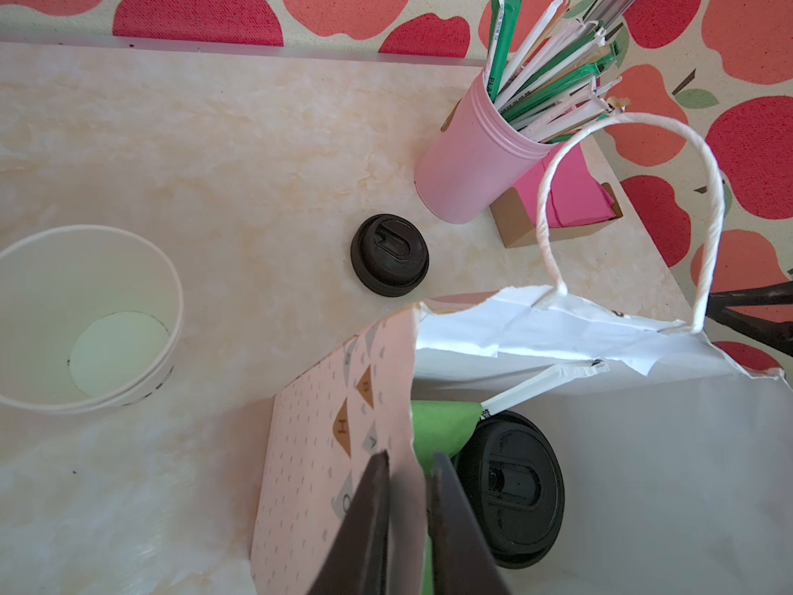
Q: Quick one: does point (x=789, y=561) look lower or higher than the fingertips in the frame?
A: lower
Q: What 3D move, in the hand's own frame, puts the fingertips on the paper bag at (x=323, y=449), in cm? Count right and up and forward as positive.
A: (-3.5, -4.1, +3.7)
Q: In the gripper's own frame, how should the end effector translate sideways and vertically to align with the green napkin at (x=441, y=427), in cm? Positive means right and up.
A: (+1.9, -9.9)
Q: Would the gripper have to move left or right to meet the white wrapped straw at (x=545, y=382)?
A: right
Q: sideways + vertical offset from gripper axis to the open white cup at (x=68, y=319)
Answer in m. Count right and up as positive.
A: (-0.223, -0.053)
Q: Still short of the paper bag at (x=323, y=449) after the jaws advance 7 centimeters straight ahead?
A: no
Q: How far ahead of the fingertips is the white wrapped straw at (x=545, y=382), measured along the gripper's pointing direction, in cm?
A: 10.0
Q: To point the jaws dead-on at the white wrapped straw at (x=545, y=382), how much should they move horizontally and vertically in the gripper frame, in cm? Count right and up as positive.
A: (+8.0, -7.0)
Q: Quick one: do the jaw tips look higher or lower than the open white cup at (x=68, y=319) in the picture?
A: lower
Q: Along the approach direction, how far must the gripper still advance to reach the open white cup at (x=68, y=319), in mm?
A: 136
